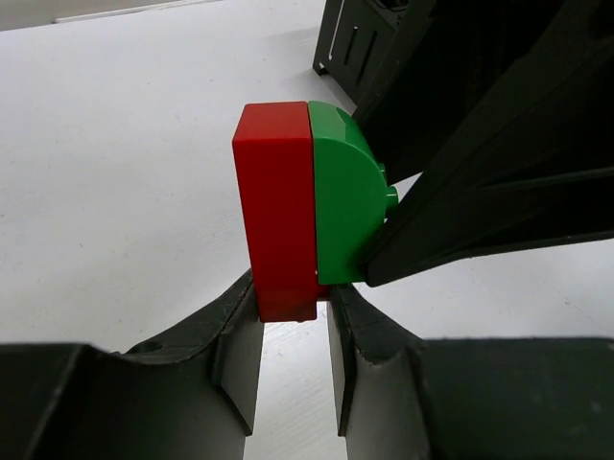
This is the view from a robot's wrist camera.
Please tell me the depth of the spot at 246,223 as seen from the camera. Somewhere near 10.6 cm.
How far is the spot at 179,18 away from the spot at 401,268? Just about 57.0 cm.
How far does the spot at 142,318 sit from the spot at 83,158? roughly 19.0 cm
